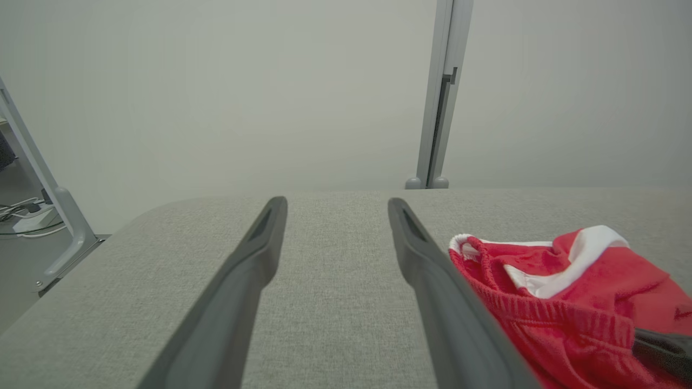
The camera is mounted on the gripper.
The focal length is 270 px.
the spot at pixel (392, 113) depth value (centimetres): 61.4
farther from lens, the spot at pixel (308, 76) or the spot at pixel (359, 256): spot at pixel (308, 76)
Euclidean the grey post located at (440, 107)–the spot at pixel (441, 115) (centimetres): 1.8
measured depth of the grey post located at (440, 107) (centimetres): 62.1
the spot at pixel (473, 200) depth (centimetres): 36.8
